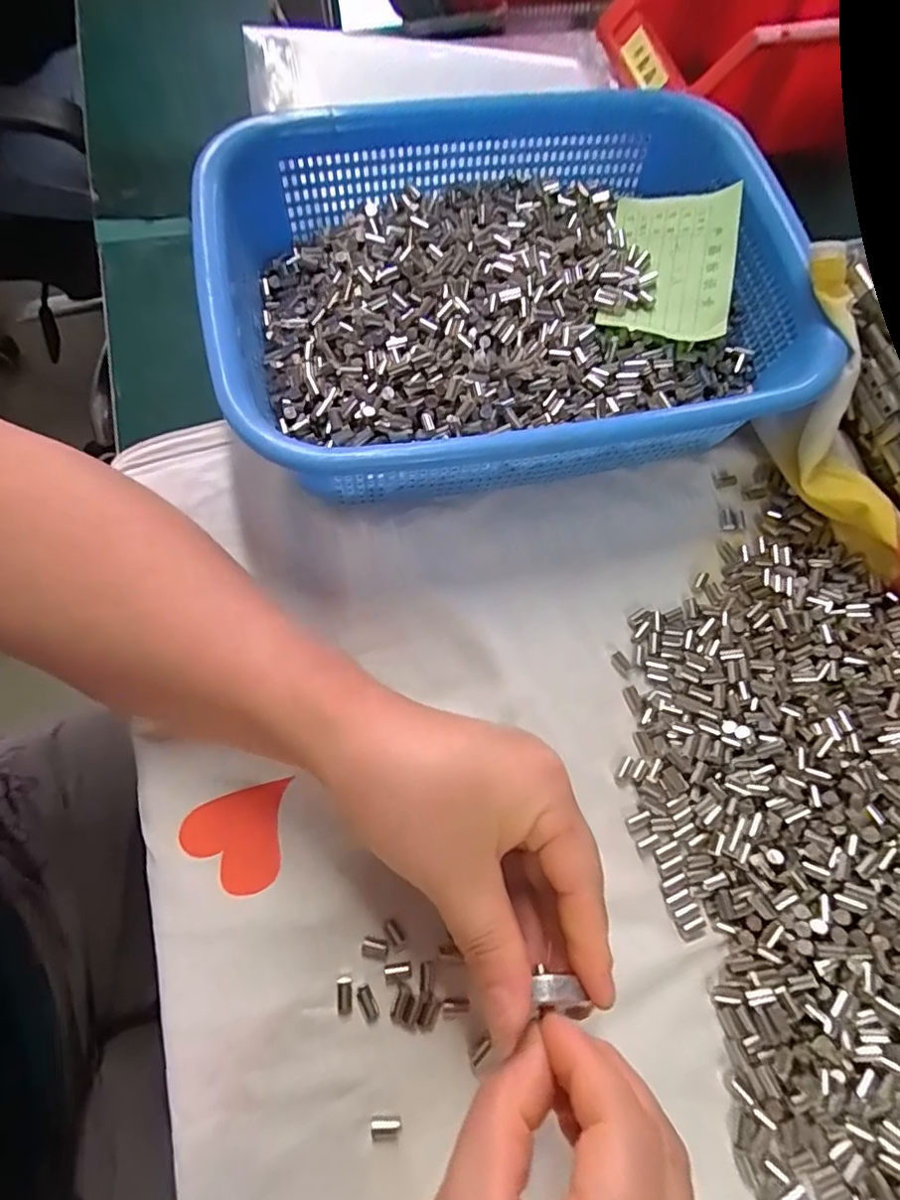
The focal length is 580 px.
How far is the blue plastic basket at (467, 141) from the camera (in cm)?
30.2
